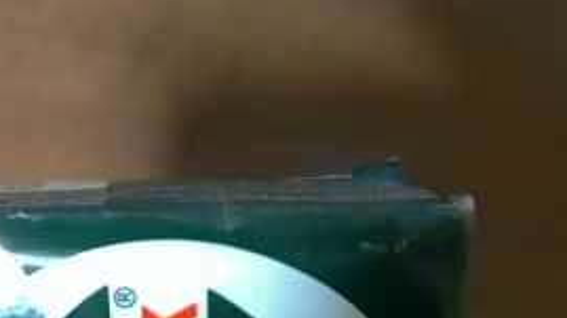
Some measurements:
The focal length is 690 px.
Input: So how far is the spot at pixel (353,264) from the spot at pixel (87,243)?
A: 1.2 centimeters
B: 2.6 centimeters
Output: B
Input: How much distance separates the camera from the spot at pixel (342,264)?
A: 6.8 centimeters
B: 3.7 centimeters
Output: A
Input: Judging by depth only, is the spot at pixel (87,243) nearer to the viewer than the spot at pixel (53,148)?
A: Yes
B: No
Output: A
Input: distance from camera to the spot at pixel (245,268)?
A: 10.4 centimeters
B: 16.2 centimeters
C: 4.3 centimeters
D: 6.7 centimeters
Output: D
Input: How far back from the lens is the spot at pixel (353,264)?
A: 6.8 centimeters
B: 11.1 centimeters
Output: A
Input: From the camera, how far is the spot at pixel (315,207)?
A: 3.1 centimeters
B: 0.7 centimeters
C: 1.4 centimeters
D: 6.8 centimeters
Output: D
